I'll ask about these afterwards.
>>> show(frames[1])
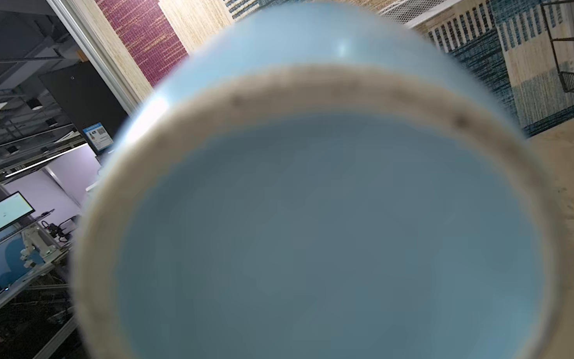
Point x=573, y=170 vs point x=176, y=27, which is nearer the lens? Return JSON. {"estimate": "point x=573, y=170"}
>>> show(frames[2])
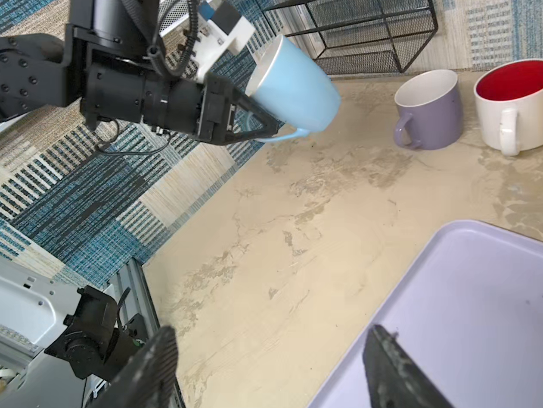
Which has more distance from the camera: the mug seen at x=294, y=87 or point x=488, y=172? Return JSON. {"estimate": "point x=488, y=172"}
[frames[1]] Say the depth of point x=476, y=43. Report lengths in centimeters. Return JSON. {"estimate_cm": 55.2}
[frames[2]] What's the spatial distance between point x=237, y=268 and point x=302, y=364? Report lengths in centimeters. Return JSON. {"estimate_cm": 21.1}
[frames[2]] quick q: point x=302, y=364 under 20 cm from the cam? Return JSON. {"estimate": false}
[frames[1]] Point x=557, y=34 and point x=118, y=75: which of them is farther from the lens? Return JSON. {"estimate": "point x=118, y=75"}
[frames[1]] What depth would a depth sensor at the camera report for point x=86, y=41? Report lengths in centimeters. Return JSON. {"estimate_cm": 66.6}
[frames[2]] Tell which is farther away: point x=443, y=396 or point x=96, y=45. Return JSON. {"estimate": "point x=96, y=45"}
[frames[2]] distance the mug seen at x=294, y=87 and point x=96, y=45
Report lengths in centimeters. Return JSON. {"estimate_cm": 20.2}
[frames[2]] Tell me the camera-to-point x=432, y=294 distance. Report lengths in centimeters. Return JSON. {"estimate_cm": 32.8}
